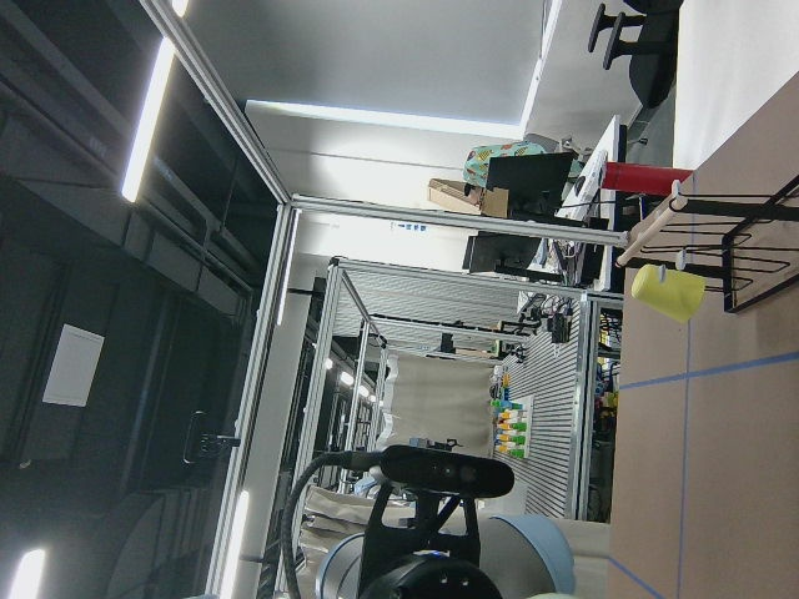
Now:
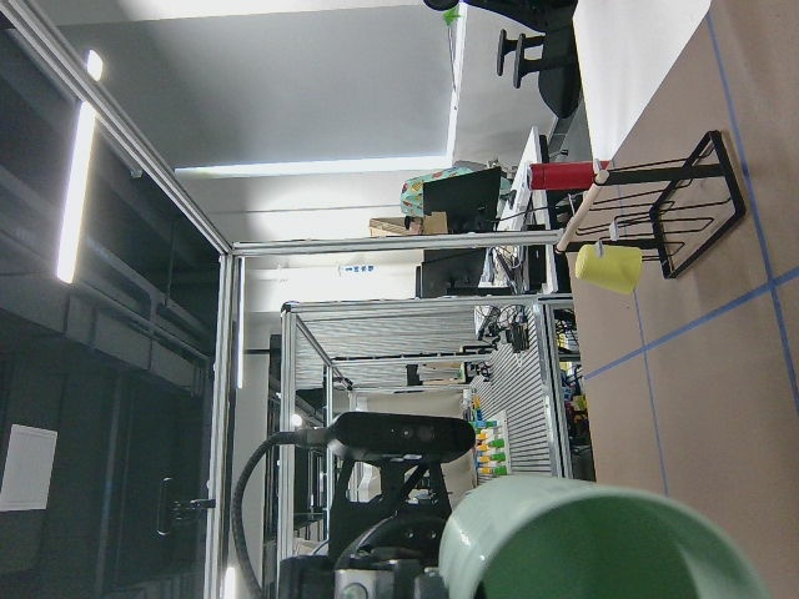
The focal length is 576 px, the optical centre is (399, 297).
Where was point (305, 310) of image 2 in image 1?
[352, 266]
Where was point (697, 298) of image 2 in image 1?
[755, 340]
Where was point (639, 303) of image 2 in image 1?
[692, 329]
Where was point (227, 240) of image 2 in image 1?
[287, 190]
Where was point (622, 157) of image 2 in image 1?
[703, 179]
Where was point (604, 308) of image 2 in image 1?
[654, 324]
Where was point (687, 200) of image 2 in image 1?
[765, 236]
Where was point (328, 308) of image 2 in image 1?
[375, 269]
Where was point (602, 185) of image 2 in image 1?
[677, 211]
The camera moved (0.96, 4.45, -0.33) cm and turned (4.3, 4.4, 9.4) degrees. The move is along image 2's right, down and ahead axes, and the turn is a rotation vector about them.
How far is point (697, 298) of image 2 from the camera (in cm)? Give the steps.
In image 1: (755, 340)
Lens distortion: small
Corrected for the turn = (755, 340) rotated by (-4.3, -4.4, -9.4) degrees = (704, 328)
Shift in y = 328 - 298 = 30 px
Pixels from centre = 328 - 297 = 31 px
Depth = (focal length * move down - pixels from centre * move ahead) / shift = (576 * 4.45 - 31 * (-0.33)) / 30 = (2563.2 - (-10.23)) / 30 = 2573.43 / 30 = 85.8 cm
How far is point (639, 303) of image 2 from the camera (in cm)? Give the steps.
In image 1: (692, 329)
Lens distortion: small
Corrected for the turn = (692, 329) rotated by (-4.3, -4.4, -9.4) degrees = (644, 327)
Shift in y = 327 - 303 = 24 px
Pixels from centre = 327 - 297 = 30 px
Depth = (focal length * move down - pixels from centre * move ahead) / shift = (576 * 4.45 - 30 * (-0.33)) / 24 = (2563.2 - (-9.9)) / 24 = 2573.1 / 24 = 107.2 cm
